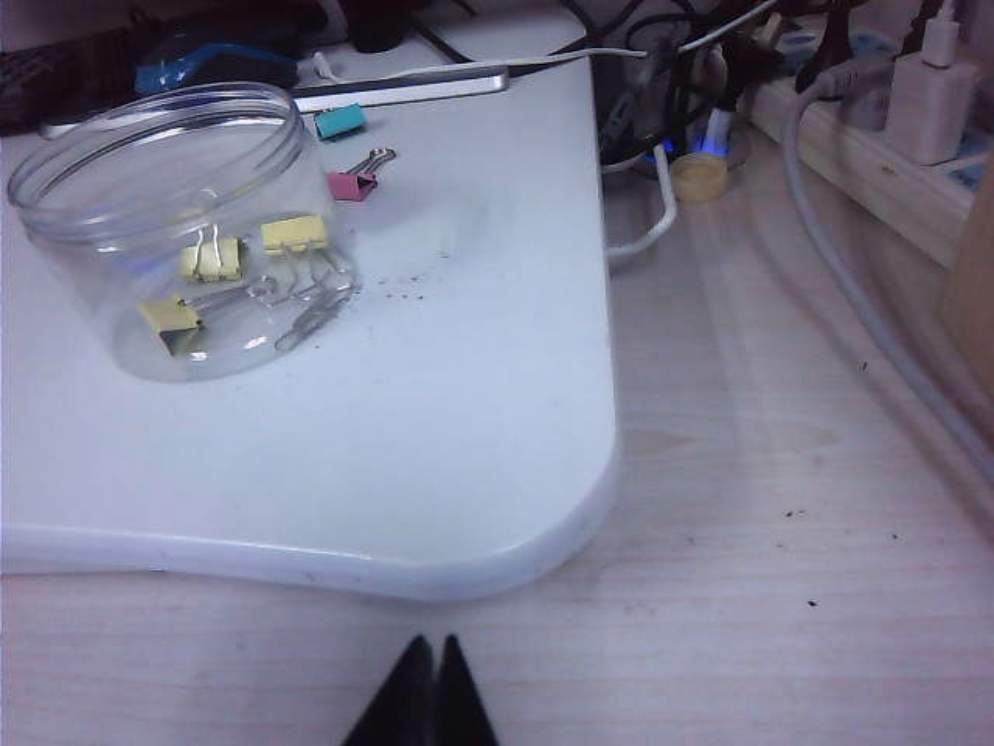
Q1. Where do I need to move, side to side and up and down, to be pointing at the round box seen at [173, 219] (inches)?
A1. 3.9 inches left; 0.2 inches up.

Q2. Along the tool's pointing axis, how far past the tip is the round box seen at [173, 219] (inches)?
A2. 6.0 inches.

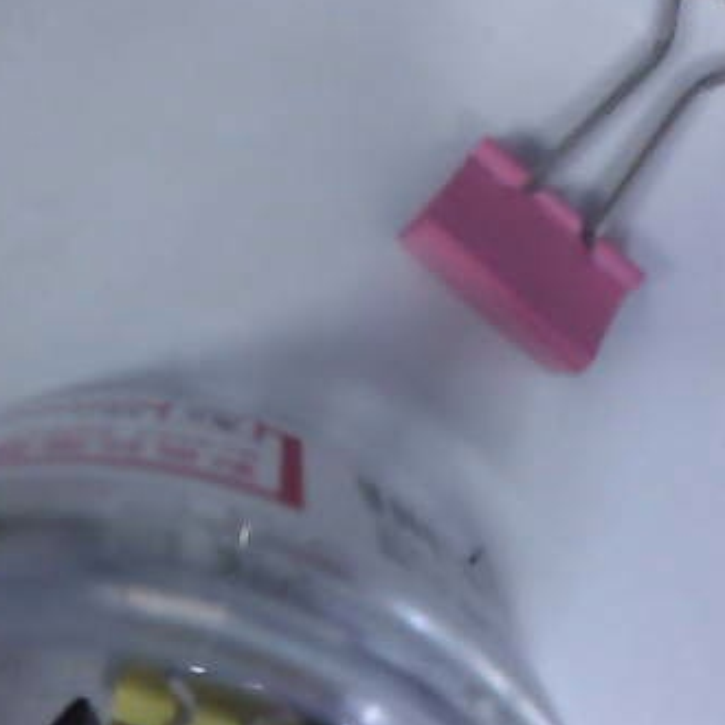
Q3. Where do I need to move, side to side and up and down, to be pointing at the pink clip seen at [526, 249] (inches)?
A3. 1.4 inches right; 1.1 inches up.

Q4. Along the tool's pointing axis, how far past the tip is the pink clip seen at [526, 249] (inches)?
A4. 1.7 inches.

